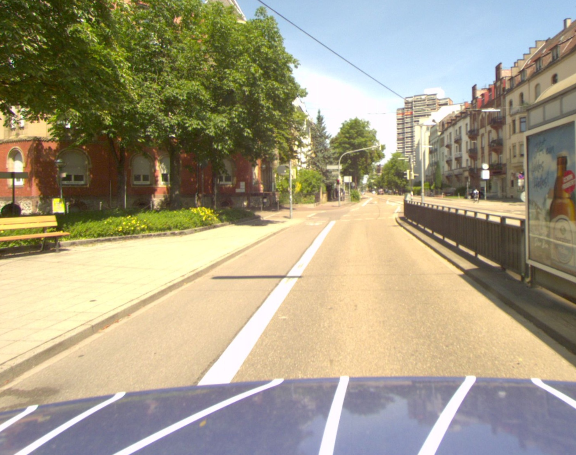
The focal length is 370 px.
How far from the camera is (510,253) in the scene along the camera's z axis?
18.2ft

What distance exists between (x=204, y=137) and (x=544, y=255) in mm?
15100

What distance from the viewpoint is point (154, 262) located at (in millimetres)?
9399

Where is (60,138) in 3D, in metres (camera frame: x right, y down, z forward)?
(-15.31, -6.28, 28.10)

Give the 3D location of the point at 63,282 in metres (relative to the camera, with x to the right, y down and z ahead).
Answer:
(-3.95, 0.94, 7.62)

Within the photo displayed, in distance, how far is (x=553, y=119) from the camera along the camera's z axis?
400 centimetres

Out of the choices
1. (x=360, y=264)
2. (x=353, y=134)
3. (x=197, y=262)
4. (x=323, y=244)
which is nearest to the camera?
(x=360, y=264)

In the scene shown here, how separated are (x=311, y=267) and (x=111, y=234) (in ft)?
20.8

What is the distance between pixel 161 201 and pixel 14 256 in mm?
23089

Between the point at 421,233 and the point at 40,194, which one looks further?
the point at 40,194

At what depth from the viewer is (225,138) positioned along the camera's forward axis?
15.7m

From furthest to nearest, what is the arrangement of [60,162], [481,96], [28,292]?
[481,96] → [60,162] → [28,292]

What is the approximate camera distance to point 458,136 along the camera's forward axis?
2744 inches

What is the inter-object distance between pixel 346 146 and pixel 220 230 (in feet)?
140

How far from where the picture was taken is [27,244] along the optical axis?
9129 mm

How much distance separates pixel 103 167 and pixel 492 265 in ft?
96.5

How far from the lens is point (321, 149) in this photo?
164 ft

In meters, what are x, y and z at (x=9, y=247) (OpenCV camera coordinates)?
(-5.63, 0.35, 8.84)

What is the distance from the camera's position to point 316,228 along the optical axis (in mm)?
17583

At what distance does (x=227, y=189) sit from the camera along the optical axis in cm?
3408

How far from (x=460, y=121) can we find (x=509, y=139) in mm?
24300

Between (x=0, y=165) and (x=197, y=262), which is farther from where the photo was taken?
(x=0, y=165)

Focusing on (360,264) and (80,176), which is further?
(80,176)
